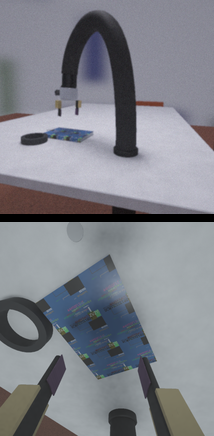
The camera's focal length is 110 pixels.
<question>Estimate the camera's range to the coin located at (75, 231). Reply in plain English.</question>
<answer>Measured from the camera, the coin located at (75, 231) is 145 millimetres away.</answer>
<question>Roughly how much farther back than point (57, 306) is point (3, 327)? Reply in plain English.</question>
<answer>The camera's distance to point (3, 327) is greater than its distance to point (57, 306) by 29 millimetres.</answer>
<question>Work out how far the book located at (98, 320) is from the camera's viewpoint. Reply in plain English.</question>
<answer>From where the picture was taken, the book located at (98, 320) is about 187 millimetres away.</answer>
